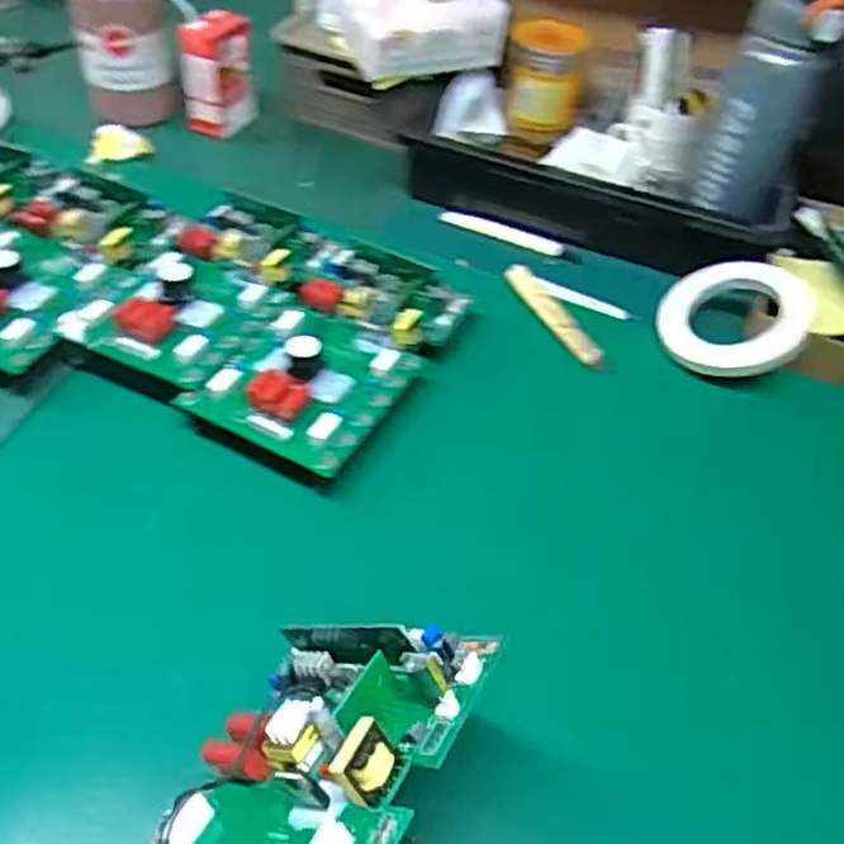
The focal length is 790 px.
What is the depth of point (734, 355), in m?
0.652
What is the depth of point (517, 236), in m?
0.767
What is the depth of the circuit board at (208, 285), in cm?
62.0
